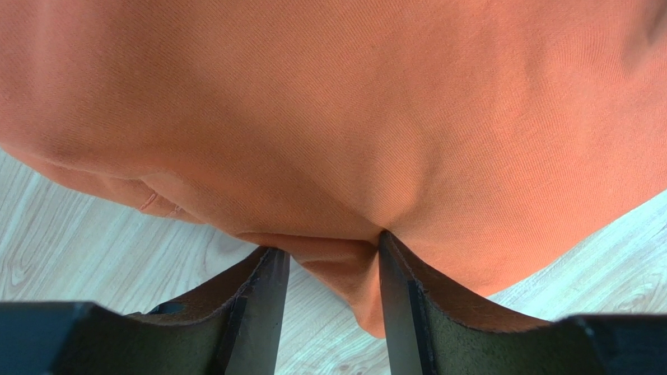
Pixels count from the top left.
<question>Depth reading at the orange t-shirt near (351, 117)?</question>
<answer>13.6 cm</answer>
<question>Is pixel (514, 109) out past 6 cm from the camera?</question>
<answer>Yes</answer>
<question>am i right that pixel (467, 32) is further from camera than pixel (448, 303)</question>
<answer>Yes</answer>
